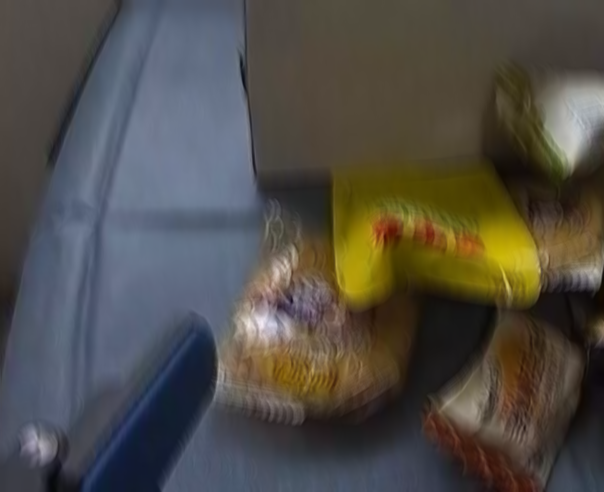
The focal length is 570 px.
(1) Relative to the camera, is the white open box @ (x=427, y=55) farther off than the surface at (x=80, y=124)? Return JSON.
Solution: {"value": false}
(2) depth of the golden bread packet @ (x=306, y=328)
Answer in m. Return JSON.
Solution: {"value_m": 0.234}
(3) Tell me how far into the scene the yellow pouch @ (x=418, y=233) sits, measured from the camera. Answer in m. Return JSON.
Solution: {"value_m": 0.208}
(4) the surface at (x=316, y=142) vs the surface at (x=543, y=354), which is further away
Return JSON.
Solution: {"value": "surface at (x=316, y=142)"}
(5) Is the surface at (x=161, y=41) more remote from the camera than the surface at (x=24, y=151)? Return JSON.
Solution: {"value": false}
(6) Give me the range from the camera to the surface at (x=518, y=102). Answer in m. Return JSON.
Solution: {"value_m": 0.244}
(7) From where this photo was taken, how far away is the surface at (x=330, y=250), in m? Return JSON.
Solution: {"value_m": 0.258}
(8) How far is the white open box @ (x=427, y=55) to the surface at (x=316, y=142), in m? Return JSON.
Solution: {"value_m": 0.073}
